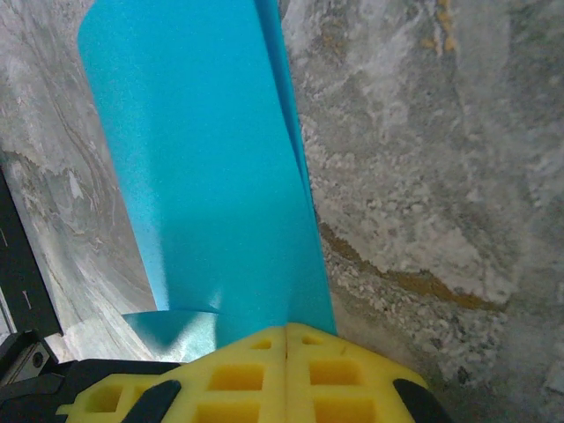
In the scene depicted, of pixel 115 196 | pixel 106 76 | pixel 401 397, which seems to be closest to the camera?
pixel 401 397

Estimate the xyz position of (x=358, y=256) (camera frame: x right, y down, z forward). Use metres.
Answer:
(0.016, 0.009, 0.071)

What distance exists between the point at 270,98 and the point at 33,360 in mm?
146

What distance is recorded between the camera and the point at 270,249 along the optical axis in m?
0.091

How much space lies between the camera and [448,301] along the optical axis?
60mm

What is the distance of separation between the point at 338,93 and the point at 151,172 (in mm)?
88

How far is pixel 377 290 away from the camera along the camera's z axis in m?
0.070

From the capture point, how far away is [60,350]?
1.656 ft

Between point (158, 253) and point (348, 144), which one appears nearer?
point (348, 144)

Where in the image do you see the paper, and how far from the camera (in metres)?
(203, 176), 0.104 metres

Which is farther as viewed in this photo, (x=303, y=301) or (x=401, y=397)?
(x=303, y=301)

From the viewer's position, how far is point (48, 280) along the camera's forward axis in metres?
0.393

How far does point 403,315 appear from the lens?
6.8cm

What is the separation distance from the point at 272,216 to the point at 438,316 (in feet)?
0.143

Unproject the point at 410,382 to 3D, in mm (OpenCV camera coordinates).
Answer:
(23, 31, 62)

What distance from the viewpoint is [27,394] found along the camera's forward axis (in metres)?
0.110

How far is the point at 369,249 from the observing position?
69 mm
